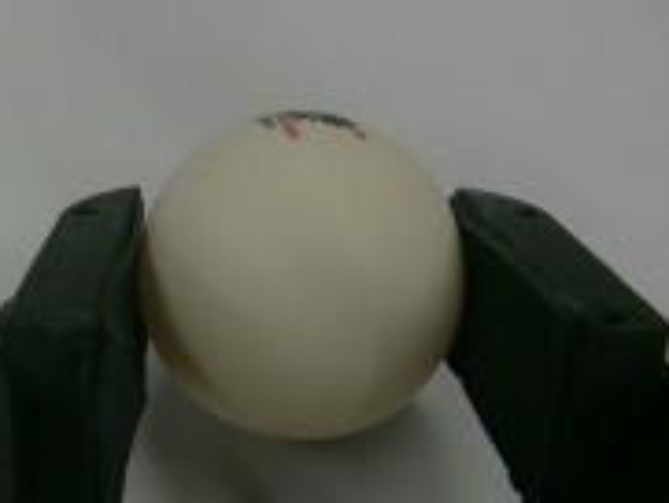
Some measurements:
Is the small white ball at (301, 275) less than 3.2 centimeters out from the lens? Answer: no
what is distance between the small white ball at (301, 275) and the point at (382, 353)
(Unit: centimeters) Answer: 1.1 centimeters
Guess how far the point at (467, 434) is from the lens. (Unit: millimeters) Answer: 120 millimeters
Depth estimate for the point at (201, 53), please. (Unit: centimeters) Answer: 13.8 centimeters
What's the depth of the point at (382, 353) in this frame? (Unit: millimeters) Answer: 75 millimeters
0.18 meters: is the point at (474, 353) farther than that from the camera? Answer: no
